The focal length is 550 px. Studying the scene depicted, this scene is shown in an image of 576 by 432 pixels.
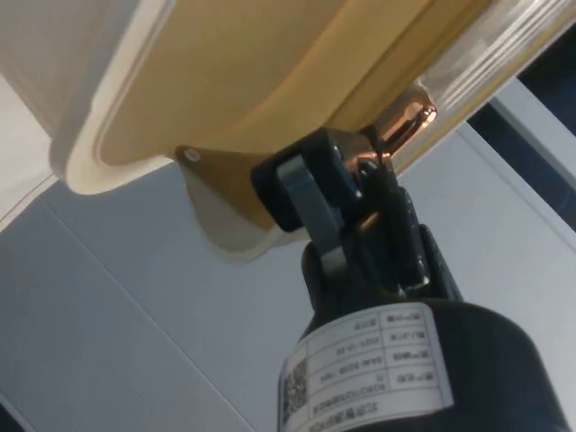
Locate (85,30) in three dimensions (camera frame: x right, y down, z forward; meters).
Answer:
(-0.092, -0.088, 0.248)

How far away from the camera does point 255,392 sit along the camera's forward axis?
1.327 meters

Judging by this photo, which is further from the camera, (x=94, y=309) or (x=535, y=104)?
(x=535, y=104)

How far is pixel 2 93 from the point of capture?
437mm

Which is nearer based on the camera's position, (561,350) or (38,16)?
(38,16)

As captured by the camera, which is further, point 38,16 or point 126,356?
point 126,356

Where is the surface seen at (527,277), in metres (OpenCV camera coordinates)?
(0.564, 0.123, 1.308)

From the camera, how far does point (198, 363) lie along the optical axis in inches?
52.51

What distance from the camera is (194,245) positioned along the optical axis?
1326mm

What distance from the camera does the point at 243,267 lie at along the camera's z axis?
1.321 metres

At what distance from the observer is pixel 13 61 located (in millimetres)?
301

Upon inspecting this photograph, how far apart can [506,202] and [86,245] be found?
1.014 meters

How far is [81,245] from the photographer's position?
134.2 centimetres

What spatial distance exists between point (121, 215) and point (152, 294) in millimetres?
206

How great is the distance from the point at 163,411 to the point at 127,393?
99mm

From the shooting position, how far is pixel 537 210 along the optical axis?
4.272 ft

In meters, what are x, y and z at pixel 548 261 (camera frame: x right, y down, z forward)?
(0.610, 0.084, 1.303)

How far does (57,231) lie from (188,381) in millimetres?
485

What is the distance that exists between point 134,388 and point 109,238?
0.372 m

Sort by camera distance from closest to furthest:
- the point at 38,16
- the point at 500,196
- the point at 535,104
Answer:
the point at 38,16
the point at 500,196
the point at 535,104

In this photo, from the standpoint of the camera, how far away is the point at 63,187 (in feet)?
4.384

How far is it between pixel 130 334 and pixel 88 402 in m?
0.200

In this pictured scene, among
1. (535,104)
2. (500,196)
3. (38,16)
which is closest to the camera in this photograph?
(38,16)
